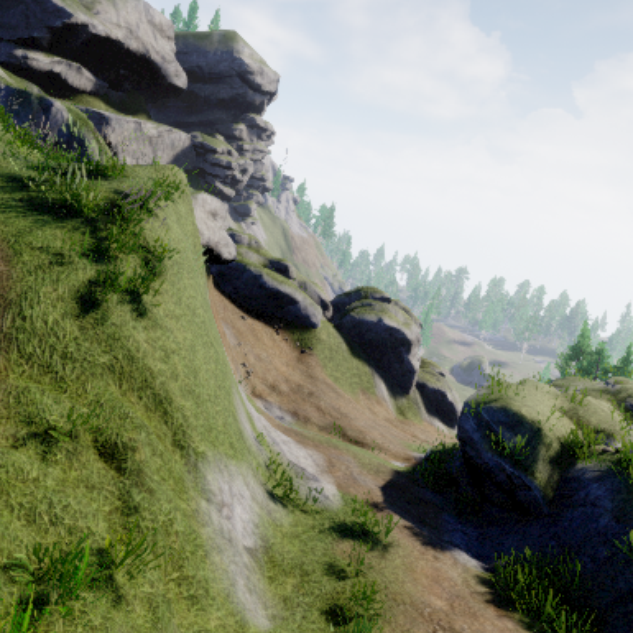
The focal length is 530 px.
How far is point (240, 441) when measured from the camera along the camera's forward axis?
11449 mm

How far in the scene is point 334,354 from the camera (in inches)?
1143

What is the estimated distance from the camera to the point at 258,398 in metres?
21.6

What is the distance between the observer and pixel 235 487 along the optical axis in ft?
32.5

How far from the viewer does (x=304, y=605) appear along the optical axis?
9.36 metres

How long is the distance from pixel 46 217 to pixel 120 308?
7.44 feet

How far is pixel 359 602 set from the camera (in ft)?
32.2

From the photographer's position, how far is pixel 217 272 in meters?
27.5

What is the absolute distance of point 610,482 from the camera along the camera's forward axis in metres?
12.9

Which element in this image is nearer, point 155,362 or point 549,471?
point 155,362

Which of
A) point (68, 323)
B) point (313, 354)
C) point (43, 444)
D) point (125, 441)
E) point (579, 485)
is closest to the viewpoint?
point (43, 444)

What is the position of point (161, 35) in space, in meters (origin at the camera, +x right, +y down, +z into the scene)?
(-18.04, -32.76, 57.58)

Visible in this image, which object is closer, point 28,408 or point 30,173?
point 28,408

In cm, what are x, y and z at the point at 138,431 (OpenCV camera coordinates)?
(-254, 161, 750)

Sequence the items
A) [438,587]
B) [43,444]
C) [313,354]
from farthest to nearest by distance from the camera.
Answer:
[313,354] > [438,587] > [43,444]

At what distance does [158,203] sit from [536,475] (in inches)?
457

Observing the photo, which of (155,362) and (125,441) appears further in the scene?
(155,362)

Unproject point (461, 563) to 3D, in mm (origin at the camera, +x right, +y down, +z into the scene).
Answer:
(3102, 5300, 12187)

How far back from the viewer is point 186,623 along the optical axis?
6789mm

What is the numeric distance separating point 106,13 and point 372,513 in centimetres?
5592

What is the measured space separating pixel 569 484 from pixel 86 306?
1205 centimetres

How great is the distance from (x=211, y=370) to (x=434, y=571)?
619cm

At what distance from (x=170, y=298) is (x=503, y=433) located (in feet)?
31.4
